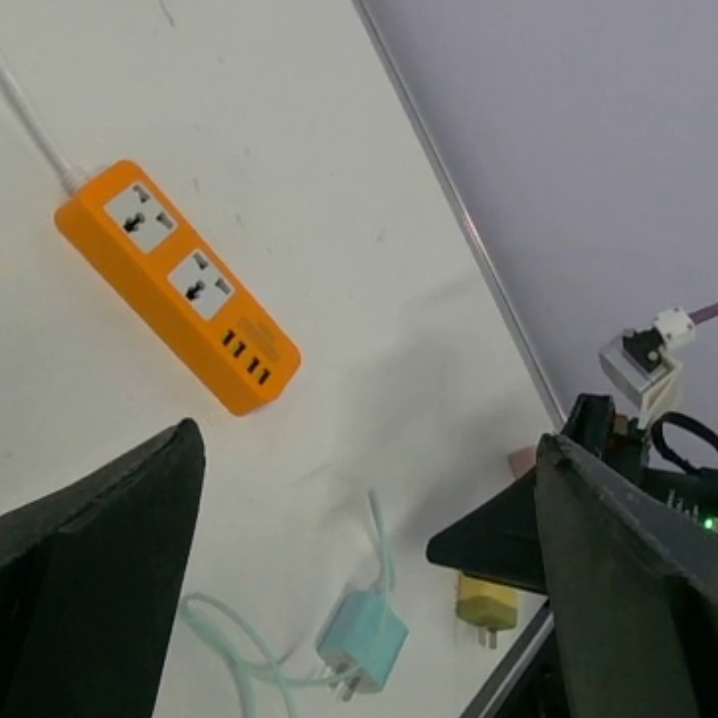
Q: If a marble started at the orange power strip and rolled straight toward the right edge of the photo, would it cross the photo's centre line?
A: Yes
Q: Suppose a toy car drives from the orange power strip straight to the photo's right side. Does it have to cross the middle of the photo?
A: Yes
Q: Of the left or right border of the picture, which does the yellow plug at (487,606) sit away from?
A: Left
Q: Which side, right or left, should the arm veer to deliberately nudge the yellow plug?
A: Right
